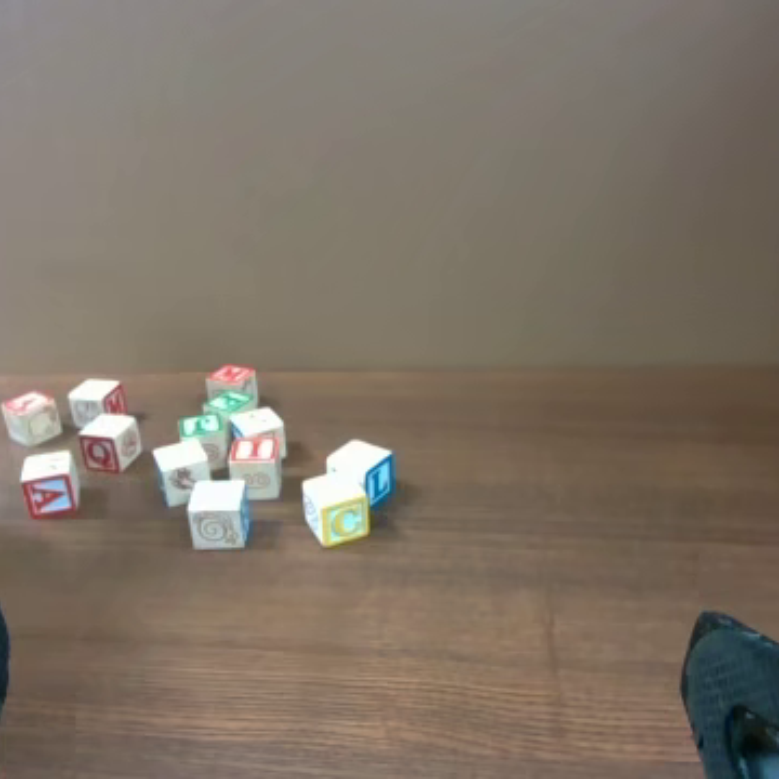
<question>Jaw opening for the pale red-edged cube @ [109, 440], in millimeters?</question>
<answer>41 mm</answer>
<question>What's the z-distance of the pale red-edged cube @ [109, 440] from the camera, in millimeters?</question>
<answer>487 mm</answer>
